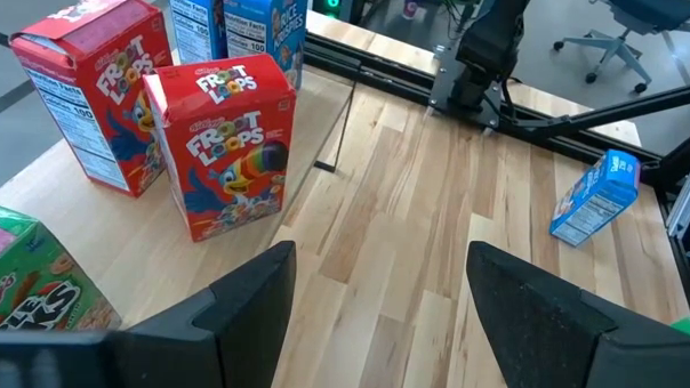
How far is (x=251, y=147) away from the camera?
0.224 metres

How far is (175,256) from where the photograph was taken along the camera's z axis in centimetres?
26.5

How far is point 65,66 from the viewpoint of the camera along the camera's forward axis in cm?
19.6

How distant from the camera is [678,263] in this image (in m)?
0.540

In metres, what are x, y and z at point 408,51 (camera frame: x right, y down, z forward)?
(0.130, -0.291, 0.751)

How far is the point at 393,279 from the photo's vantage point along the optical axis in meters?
0.447

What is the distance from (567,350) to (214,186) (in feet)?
0.691

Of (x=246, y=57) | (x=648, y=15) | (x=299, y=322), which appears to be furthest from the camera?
(x=648, y=15)

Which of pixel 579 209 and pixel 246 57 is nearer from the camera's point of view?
pixel 246 57

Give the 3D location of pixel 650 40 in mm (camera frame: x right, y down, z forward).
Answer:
(2659, -1338, 3127)

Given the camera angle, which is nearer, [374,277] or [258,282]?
[258,282]

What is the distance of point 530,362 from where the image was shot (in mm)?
75

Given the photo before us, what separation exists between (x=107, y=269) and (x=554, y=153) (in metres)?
0.679

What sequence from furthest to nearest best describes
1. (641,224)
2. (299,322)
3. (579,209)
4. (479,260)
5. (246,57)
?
1. (641,224)
2. (579,209)
3. (299,322)
4. (246,57)
5. (479,260)

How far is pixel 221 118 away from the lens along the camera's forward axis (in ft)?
0.648

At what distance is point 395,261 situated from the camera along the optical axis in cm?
46.2

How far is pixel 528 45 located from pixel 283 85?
9.924 feet

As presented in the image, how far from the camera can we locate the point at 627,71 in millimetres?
2713

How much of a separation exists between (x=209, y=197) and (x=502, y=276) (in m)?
0.198

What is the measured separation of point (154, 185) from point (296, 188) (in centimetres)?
11.3

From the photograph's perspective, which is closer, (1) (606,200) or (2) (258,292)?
(2) (258,292)

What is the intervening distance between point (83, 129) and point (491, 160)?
0.553 meters

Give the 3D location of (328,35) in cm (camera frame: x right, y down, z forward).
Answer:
(-3.3, -31.6, 73.8)
